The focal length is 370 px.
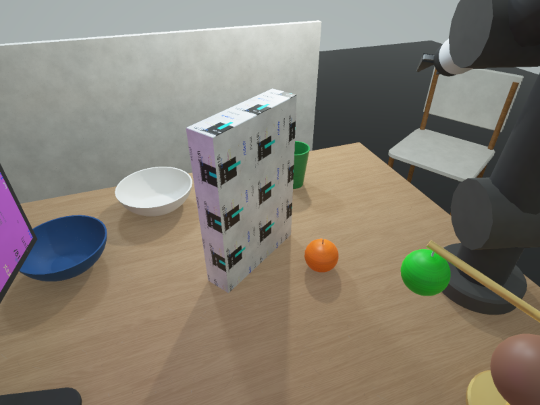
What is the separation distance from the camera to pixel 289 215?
2.378 feet

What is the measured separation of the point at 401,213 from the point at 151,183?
581mm

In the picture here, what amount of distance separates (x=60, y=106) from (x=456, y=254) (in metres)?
1.082

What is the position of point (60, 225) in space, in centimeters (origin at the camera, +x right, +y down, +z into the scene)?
(-40.9, 4.5, 72.3)

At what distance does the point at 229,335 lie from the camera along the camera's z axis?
0.571 m

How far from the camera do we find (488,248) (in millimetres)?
552

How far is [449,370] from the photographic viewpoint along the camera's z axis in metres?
0.525

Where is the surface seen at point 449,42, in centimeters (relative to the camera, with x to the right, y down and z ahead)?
(28.2, -25.1, 58.1)

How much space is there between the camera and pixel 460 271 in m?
0.626

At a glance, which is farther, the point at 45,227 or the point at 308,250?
the point at 45,227

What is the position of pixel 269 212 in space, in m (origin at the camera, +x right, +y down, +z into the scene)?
(-0.001, 0.019, 0.655)

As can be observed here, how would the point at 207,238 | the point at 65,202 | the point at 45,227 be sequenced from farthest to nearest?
the point at 65,202 > the point at 45,227 > the point at 207,238

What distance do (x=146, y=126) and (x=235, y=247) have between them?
73.9 cm

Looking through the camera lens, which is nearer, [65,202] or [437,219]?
[437,219]

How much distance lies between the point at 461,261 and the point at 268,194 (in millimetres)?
314

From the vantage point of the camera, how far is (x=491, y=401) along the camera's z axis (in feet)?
1.559

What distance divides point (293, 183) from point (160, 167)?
32.0 cm

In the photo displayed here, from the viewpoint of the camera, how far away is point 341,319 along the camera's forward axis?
0.594 meters

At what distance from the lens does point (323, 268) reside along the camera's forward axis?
25.53 inches

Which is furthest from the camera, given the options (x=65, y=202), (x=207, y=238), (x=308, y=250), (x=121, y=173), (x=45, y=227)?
(x=121, y=173)

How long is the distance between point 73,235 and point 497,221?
28.96 inches

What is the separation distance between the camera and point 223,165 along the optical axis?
50.2 centimetres

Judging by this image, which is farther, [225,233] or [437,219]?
[437,219]
